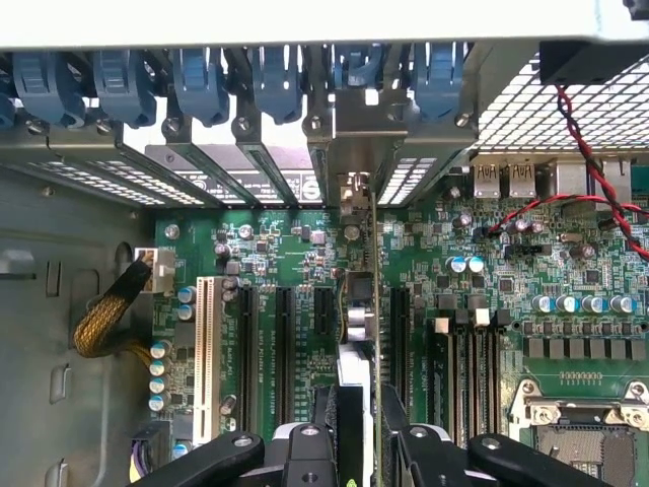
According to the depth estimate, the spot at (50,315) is 15.5cm from the camera.
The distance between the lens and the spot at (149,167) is 14.1cm.
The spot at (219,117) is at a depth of 10.8cm.
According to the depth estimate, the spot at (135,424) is 21.4cm from the camera.
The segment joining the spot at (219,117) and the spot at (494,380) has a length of 18.8cm.
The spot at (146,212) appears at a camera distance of 22.5cm.
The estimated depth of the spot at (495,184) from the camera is 20.2cm.
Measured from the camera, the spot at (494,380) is 21.0cm away.
